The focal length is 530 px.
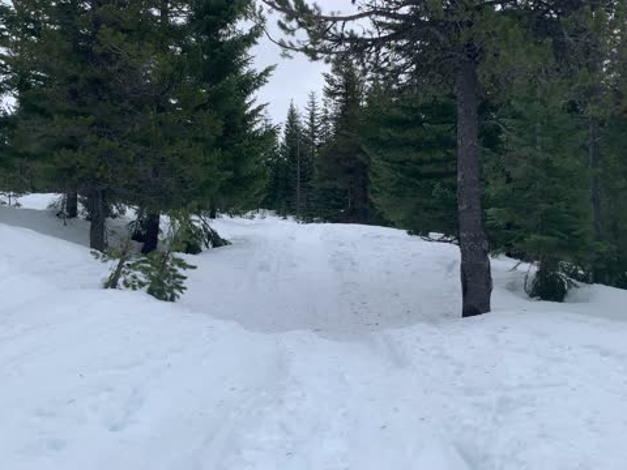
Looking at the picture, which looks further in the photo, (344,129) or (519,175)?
(344,129)

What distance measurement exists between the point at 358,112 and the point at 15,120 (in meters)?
20.3

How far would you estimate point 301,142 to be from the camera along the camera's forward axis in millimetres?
63764

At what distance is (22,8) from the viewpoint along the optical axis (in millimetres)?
13392

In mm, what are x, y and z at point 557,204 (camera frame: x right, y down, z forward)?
(5599, -708, 12483)

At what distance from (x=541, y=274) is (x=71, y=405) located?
1134cm

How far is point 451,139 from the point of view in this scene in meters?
16.2

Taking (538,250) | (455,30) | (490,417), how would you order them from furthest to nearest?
1. (538,250)
2. (455,30)
3. (490,417)

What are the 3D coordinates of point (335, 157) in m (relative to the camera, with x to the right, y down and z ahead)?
(1.42, -5.19, 35.72)

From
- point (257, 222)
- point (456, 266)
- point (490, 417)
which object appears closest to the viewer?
point (490, 417)

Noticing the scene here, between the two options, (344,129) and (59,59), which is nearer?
(59,59)

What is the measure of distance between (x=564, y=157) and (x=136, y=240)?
43.5 feet

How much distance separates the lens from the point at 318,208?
151 feet

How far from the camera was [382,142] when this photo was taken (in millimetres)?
20233

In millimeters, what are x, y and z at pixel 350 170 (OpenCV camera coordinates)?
(2466, -4317, 35722)

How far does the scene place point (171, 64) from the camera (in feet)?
45.1

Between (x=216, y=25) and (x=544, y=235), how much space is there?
467 inches

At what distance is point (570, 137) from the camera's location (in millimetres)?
13318

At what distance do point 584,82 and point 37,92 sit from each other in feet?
41.6

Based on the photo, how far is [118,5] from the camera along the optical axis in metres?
14.0

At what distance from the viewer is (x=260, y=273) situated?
625 inches

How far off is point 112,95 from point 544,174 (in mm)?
11107

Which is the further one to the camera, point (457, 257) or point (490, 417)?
point (457, 257)
